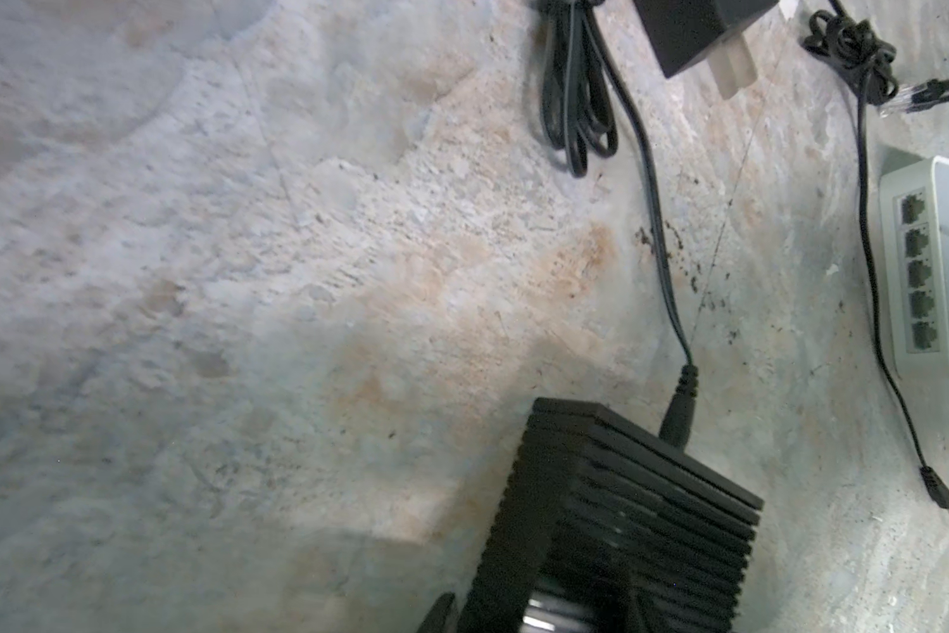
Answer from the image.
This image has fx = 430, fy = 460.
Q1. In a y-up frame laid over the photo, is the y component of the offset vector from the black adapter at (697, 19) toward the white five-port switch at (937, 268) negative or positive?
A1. negative

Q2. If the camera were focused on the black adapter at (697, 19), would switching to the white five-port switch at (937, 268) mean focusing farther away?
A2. yes

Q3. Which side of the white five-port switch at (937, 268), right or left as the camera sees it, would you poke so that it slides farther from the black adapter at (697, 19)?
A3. left

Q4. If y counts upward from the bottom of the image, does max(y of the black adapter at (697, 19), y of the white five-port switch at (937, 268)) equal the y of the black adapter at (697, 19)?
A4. yes

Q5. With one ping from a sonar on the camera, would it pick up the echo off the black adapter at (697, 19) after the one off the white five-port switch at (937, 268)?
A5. no

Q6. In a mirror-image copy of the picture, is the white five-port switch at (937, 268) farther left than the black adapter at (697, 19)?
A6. yes

